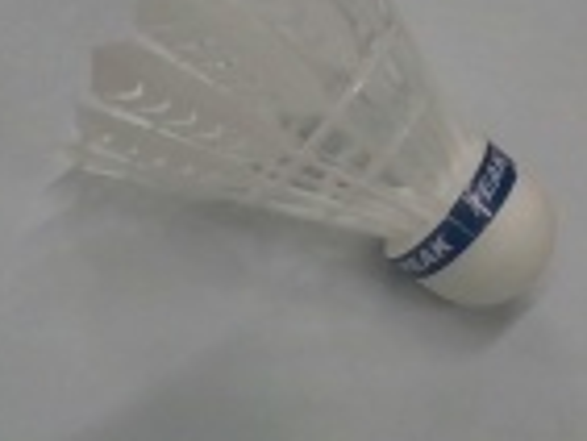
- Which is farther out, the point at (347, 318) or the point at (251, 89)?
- The point at (347, 318) is the farther one.
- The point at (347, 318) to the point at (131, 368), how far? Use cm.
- Best guess: 3.9 cm.
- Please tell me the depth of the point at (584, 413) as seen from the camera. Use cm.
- 16.0 cm.
